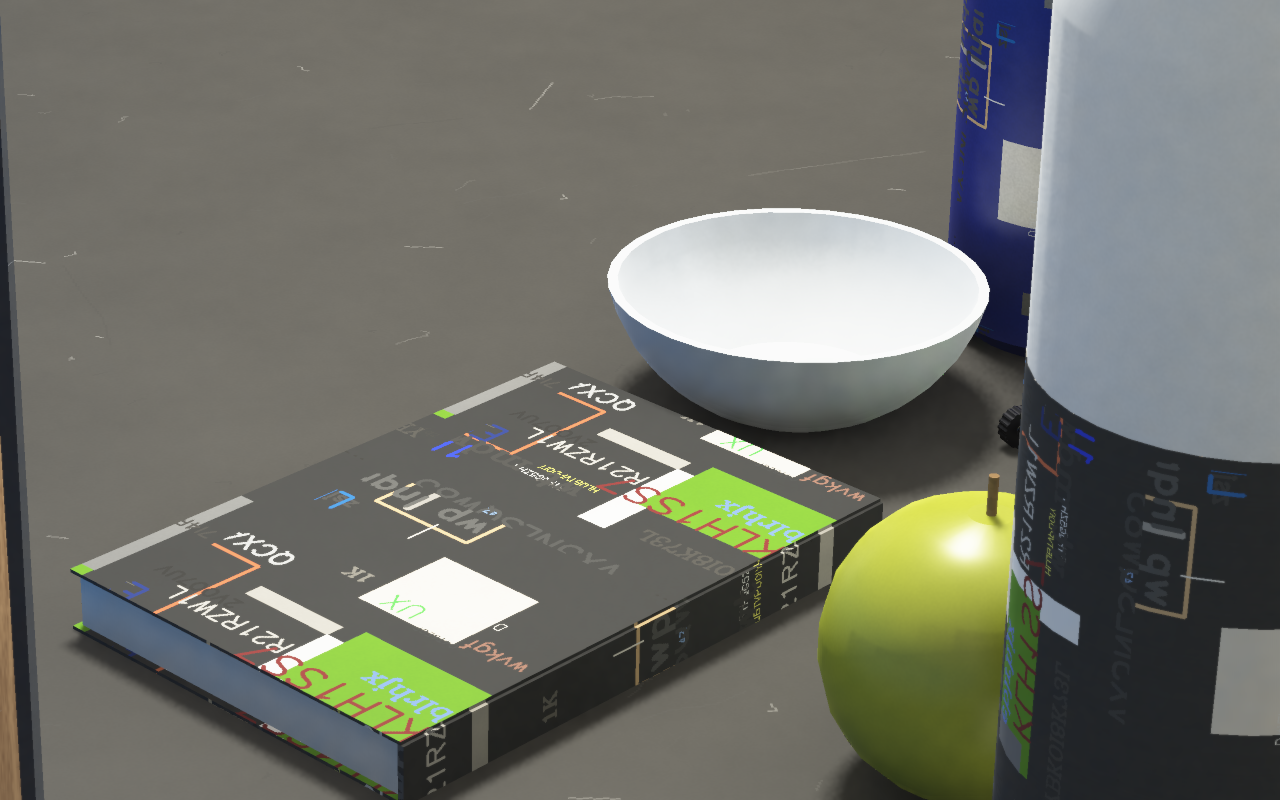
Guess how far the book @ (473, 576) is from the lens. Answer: The camera is 94.4 centimetres from the book @ (473, 576).
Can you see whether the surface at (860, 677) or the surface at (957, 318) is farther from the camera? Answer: I think the surface at (957, 318).
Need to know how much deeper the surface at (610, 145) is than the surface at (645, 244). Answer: That's about 16.9 centimetres.
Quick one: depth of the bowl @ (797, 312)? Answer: Roughly 111.7 centimetres from the viewpoint.
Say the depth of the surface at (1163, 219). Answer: 69.1 centimetres from the camera.
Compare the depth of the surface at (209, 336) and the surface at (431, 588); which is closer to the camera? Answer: Pretty sure it's the surface at (431, 588).
